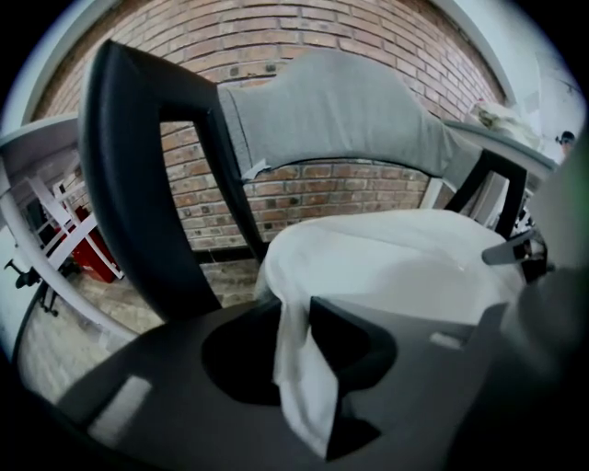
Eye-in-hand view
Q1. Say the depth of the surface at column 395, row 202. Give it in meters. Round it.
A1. Somewhere near 0.65 meters.

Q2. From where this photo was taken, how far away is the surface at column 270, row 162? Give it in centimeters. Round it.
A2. That's 20 centimeters.

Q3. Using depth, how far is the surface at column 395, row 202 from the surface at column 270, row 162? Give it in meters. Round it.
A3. Close to 0.74 meters.

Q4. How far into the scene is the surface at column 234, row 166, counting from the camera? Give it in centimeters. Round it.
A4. Roughly 14 centimeters.

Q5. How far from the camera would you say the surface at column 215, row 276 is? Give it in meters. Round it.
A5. That's 0.68 meters.

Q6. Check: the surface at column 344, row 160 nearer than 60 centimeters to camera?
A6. Yep.

